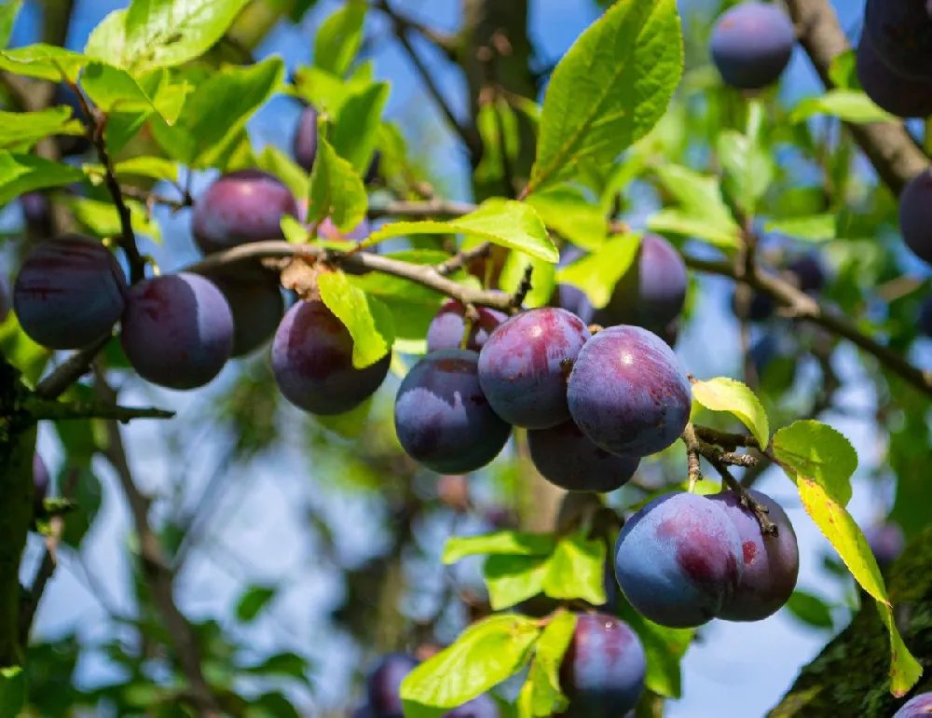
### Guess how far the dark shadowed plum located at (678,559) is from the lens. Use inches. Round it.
18 inches.

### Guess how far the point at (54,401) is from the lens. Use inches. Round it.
22 inches.

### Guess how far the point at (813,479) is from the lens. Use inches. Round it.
19 inches.

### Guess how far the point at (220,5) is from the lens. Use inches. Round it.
22 inches.

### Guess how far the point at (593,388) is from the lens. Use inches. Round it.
18 inches.

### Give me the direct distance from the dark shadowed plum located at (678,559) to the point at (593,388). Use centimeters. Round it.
6 centimeters.

